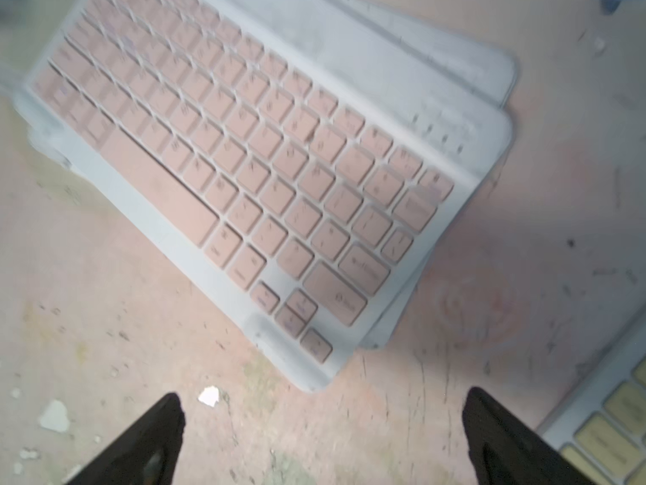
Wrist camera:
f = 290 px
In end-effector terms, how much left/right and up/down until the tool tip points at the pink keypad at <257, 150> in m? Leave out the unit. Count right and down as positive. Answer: -0.033, -0.058
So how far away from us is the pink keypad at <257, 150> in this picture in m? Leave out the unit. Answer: 0.156
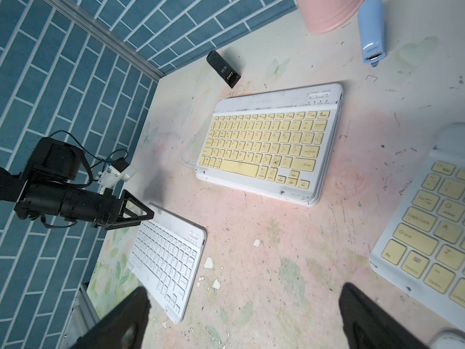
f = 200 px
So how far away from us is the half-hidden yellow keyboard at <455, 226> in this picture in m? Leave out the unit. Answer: 0.167
